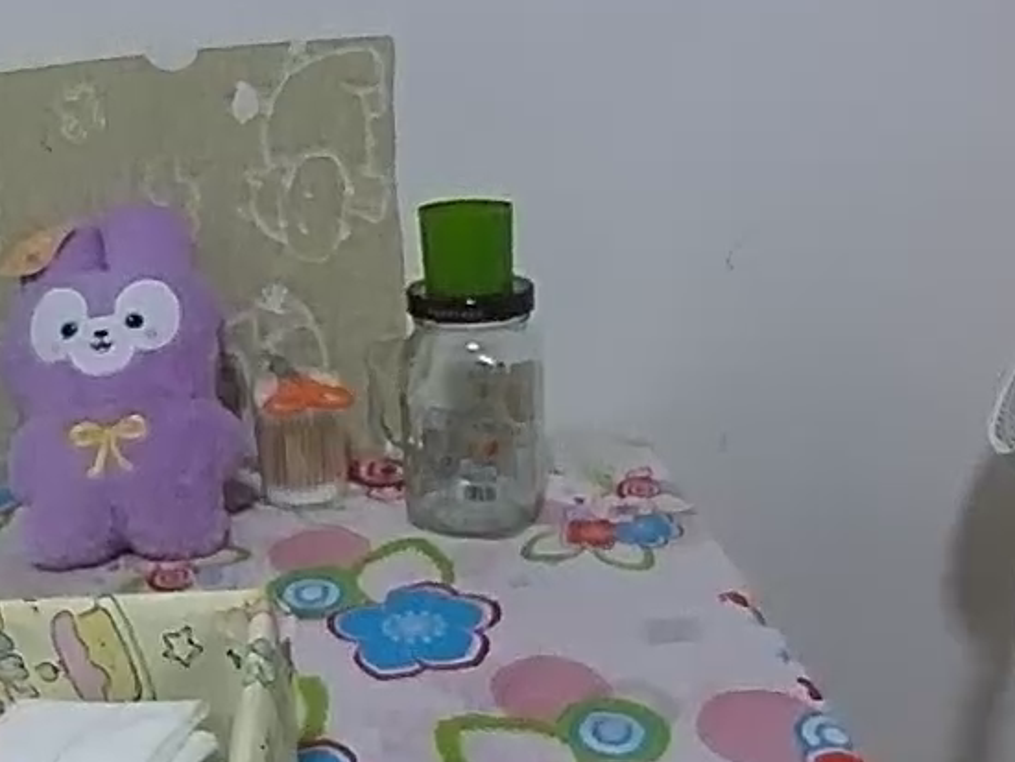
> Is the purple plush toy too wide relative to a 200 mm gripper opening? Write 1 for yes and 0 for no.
0
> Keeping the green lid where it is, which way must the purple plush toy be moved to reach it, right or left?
Right.
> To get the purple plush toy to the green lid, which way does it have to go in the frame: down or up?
Up.
